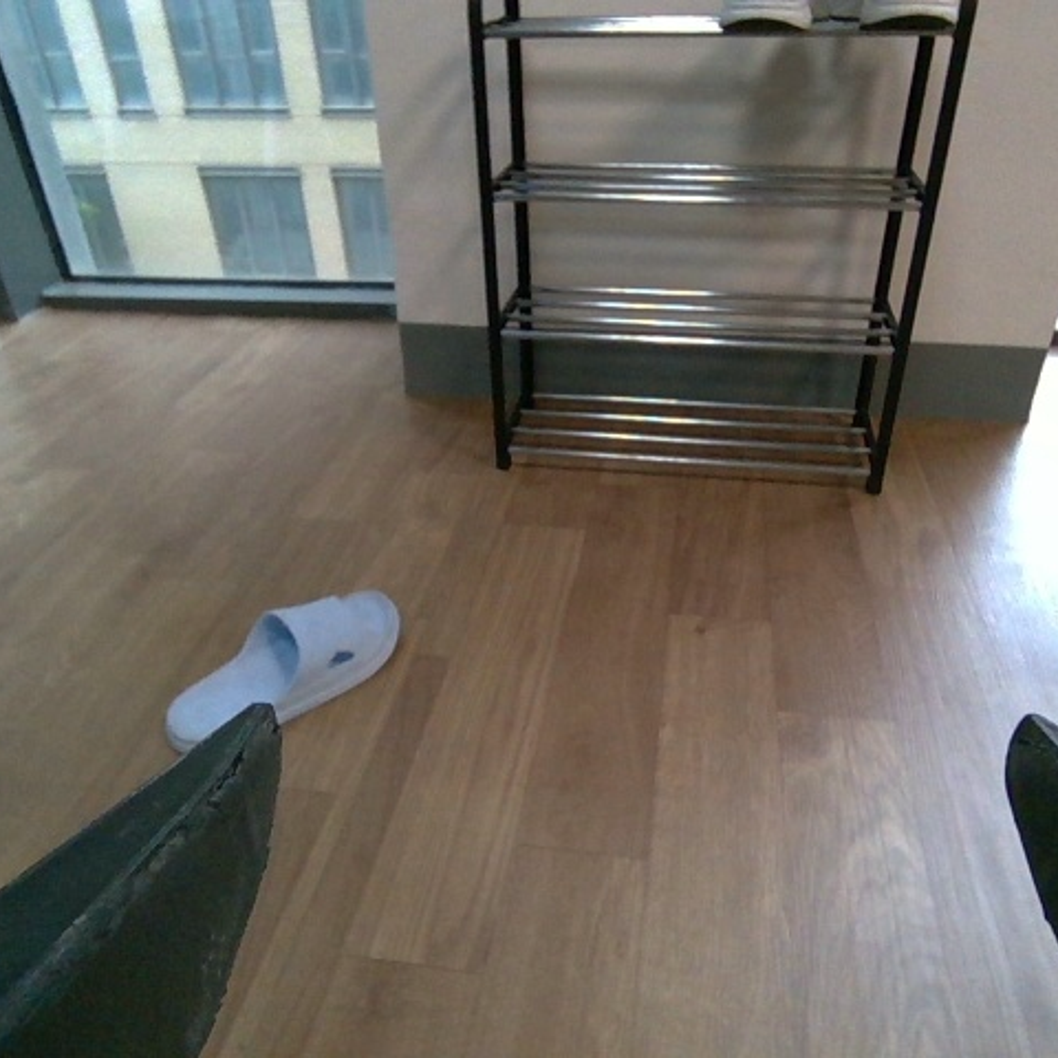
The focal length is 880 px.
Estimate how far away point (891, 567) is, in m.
1.010
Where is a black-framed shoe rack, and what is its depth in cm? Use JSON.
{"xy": [640, 430], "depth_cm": 133.7}
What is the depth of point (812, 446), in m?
1.295
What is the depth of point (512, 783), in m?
0.748
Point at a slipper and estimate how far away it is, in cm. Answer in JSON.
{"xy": [311, 651], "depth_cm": 82.0}
